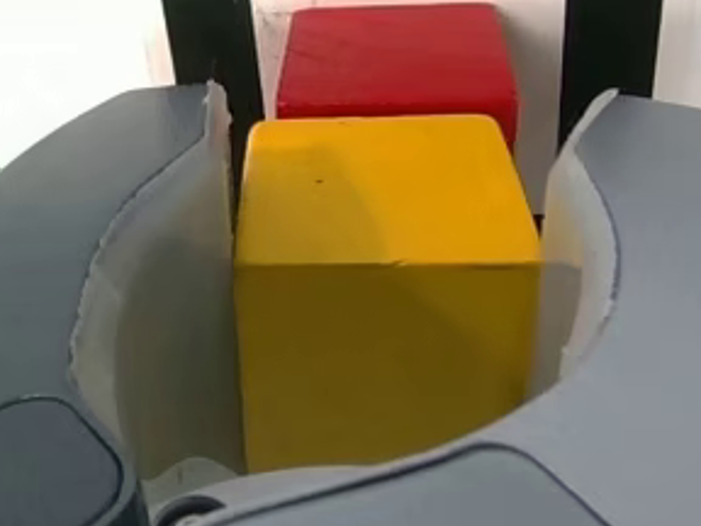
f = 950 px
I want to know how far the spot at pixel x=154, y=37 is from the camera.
7.5 in
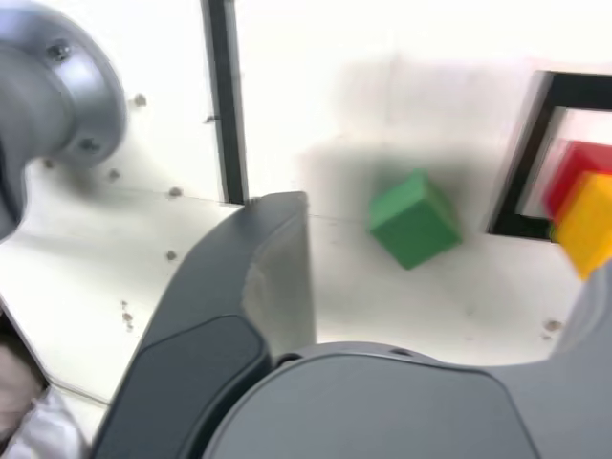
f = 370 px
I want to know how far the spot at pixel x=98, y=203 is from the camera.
12.2 in
